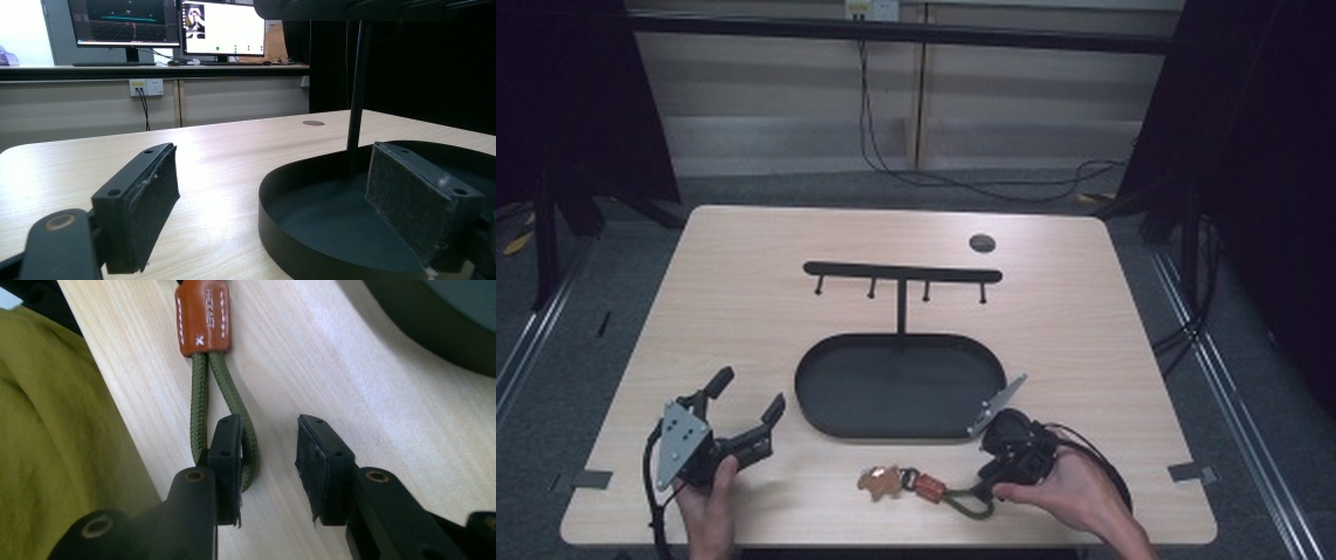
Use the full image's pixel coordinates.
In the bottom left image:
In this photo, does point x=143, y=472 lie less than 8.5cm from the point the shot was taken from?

No.

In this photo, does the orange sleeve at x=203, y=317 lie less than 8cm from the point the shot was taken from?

No.

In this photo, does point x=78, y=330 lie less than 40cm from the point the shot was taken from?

Yes.

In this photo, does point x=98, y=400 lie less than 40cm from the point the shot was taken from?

Yes.

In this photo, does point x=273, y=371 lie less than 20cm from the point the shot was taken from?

Yes.

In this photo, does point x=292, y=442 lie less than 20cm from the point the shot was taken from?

Yes.

